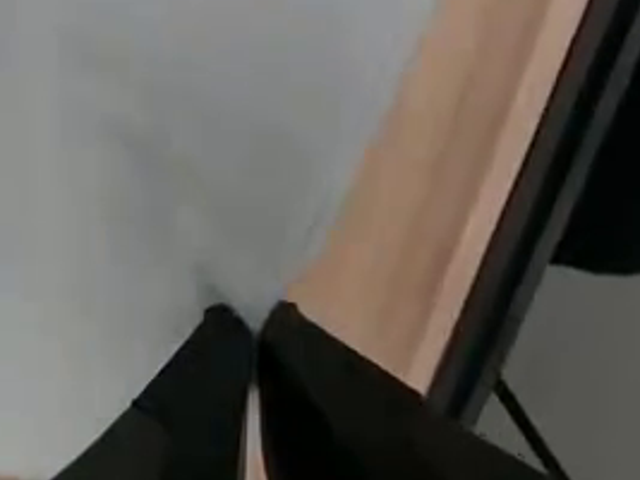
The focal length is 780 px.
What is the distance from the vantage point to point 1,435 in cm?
14.2

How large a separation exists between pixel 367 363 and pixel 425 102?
0.282ft

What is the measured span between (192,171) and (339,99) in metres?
0.030

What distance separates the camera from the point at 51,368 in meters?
0.141

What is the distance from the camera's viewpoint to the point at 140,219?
0.138 m

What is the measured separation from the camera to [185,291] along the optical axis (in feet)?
0.477

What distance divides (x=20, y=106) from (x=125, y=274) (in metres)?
0.038

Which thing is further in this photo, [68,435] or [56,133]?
[68,435]

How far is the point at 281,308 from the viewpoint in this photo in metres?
0.102

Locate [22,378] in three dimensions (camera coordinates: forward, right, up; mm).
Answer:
(139, -55, -26)

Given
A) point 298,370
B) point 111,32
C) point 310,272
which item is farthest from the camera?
point 310,272

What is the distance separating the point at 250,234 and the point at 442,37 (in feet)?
0.174

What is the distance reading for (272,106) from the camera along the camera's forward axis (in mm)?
138

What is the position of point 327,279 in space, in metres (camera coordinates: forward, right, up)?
(0.169, 0.001, -0.008)

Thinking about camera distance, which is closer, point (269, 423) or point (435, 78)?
point (269, 423)

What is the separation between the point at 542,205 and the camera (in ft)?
0.632

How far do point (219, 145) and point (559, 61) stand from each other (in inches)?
3.13

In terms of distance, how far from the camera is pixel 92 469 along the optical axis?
6.0cm

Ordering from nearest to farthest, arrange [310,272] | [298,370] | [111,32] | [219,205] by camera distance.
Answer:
[298,370]
[111,32]
[219,205]
[310,272]

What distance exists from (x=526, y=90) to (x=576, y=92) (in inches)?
0.59

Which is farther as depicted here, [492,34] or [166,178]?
[492,34]

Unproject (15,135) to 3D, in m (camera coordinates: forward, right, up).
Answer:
(0.119, -0.049, 0.017)

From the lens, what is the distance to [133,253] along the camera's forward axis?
139mm
